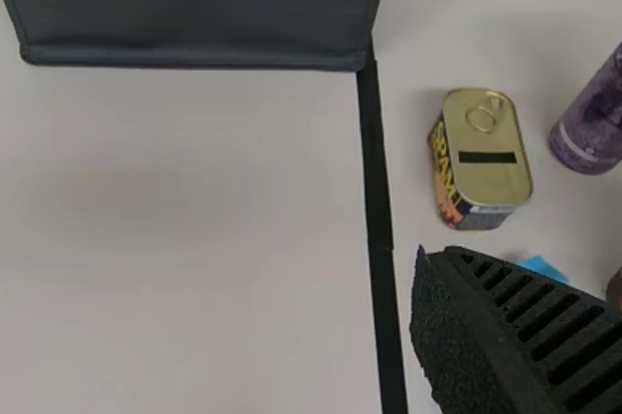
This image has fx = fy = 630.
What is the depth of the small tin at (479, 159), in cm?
49.0
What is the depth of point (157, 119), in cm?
52.0
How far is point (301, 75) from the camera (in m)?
0.542
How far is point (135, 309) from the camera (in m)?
0.452
